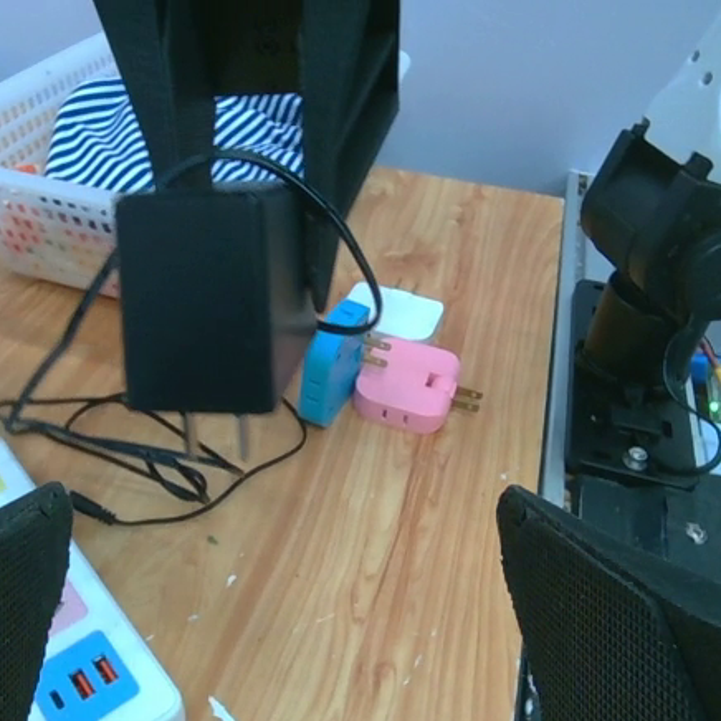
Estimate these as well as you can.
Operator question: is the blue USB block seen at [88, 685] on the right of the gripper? no
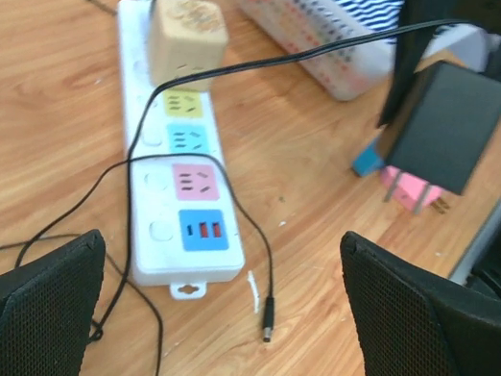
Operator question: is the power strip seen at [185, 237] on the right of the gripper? no
